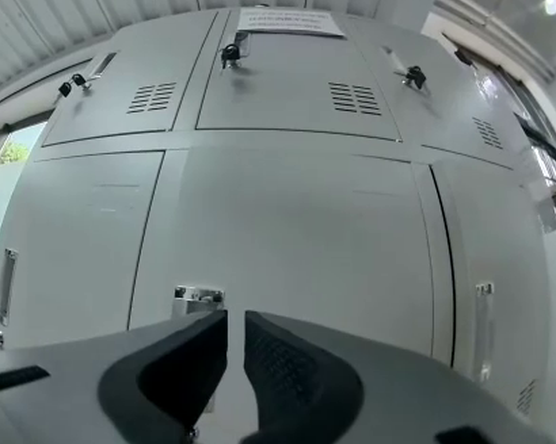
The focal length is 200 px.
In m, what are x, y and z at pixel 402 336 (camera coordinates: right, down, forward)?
(0.118, 0.105, 0.169)

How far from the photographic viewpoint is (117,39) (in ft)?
0.970

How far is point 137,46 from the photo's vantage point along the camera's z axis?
27.9 cm

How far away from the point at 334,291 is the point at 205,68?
1.134 feet

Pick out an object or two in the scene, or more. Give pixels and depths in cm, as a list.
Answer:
- handle [197,299]: 16.0 cm

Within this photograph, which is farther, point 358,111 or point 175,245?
point 358,111

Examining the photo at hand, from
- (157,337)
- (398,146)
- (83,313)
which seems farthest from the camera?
(398,146)

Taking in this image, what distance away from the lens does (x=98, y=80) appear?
24.1 centimetres

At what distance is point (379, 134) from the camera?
23.7 cm

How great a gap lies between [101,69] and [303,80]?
399 mm

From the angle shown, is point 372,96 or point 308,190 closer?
point 308,190

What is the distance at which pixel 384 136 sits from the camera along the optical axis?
0.781ft

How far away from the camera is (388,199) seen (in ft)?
0.687

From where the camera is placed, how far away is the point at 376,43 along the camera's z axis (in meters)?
0.327

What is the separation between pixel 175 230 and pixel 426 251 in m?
0.251

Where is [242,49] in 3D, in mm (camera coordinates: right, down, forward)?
(-49, -292, 278)

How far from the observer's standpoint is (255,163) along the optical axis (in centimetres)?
20.7

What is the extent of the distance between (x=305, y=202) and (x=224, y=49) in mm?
249
